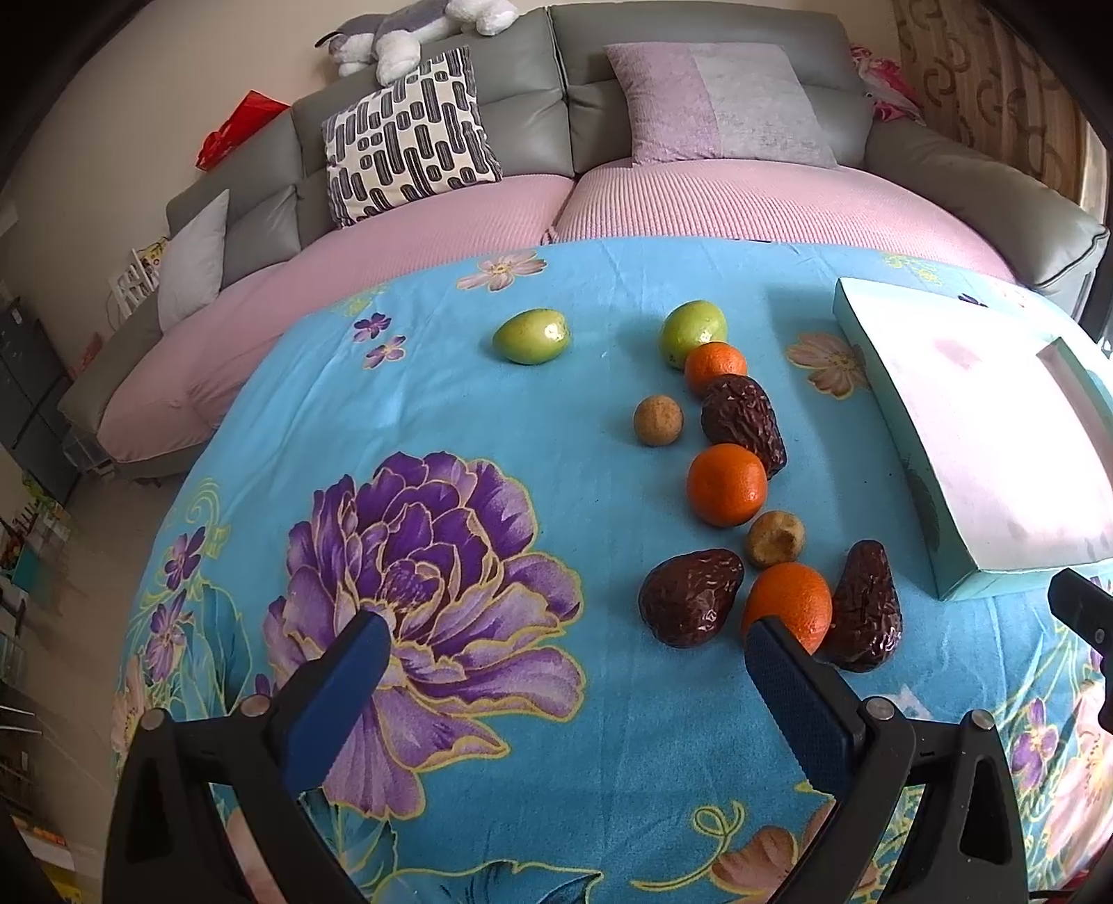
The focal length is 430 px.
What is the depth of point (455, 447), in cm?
23.9
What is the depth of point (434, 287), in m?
0.376
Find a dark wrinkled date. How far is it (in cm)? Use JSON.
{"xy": [867, 626], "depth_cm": 11.9}
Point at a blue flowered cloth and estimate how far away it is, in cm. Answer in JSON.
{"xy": [531, 752], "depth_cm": 13.7}
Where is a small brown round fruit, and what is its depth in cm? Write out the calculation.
Position in the image: (659, 418)
Endpoints: (658, 395), (658, 446)
Size in the image = 446 - 395 = 51 px
True size ≈ 2.5 cm
Distance from the camera = focal length * true size / size in the image = 430 * 2.5 / 51 = 21.1 cm
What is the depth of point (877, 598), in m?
0.124
